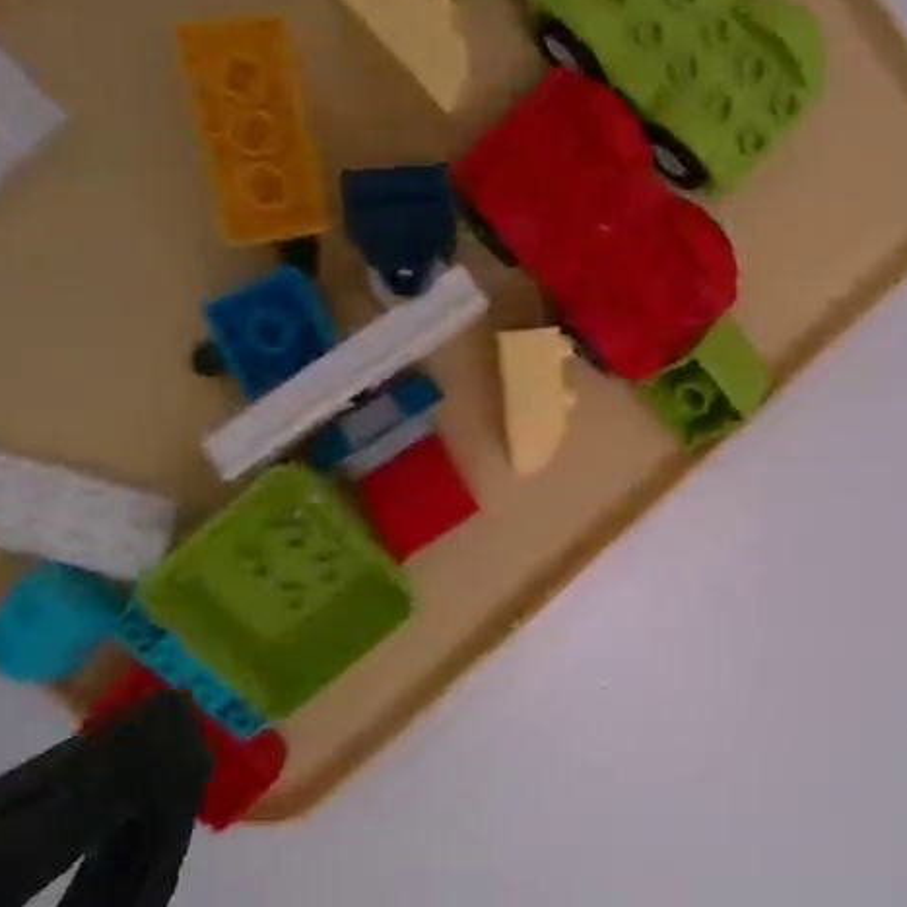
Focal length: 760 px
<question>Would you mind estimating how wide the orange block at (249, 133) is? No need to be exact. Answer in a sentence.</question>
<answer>The real width of the orange block at (249, 133) is roughly 3cm.</answer>
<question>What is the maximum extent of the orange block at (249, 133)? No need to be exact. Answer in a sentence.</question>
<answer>The estimated length of the orange block at (249, 133) is 6cm.</answer>
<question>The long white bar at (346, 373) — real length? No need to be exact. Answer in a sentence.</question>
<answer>The length of the long white bar at (346, 373) is about 10cm.</answer>
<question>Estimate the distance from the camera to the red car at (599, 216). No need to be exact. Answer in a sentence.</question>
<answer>Along the camera's viewing axis, the red car at (599, 216) is 25cm out.</answer>
